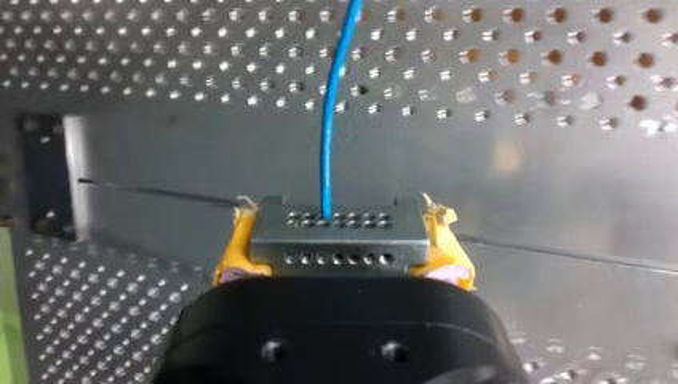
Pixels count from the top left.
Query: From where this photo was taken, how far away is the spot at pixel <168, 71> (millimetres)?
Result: ~348 millimetres
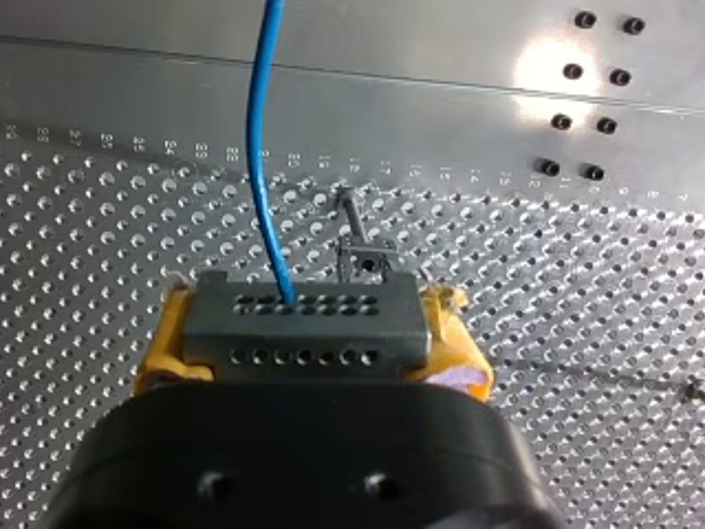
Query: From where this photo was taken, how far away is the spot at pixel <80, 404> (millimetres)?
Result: ~504 millimetres
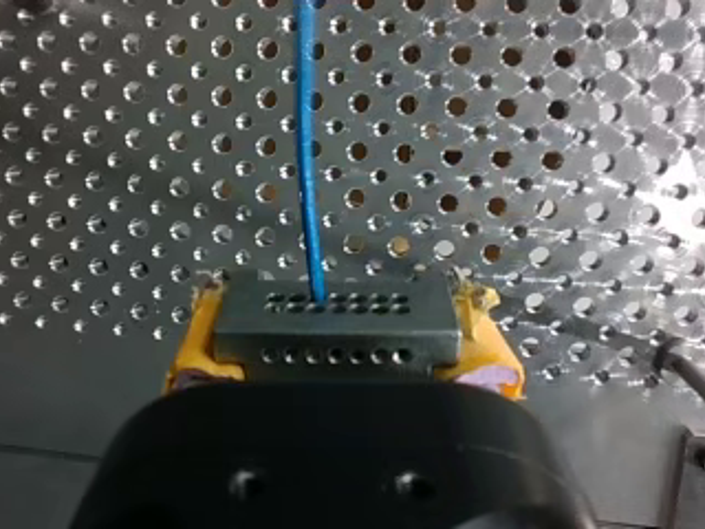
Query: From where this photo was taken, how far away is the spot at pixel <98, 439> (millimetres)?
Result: ~351 millimetres
